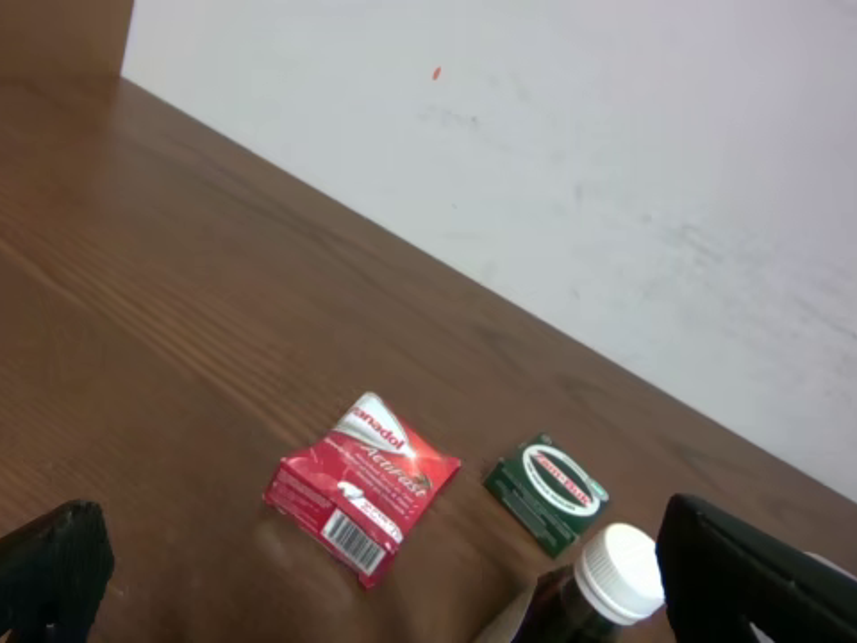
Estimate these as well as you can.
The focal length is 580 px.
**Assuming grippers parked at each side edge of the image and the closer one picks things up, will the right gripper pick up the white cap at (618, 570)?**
yes

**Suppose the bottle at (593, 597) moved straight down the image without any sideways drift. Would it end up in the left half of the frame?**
no

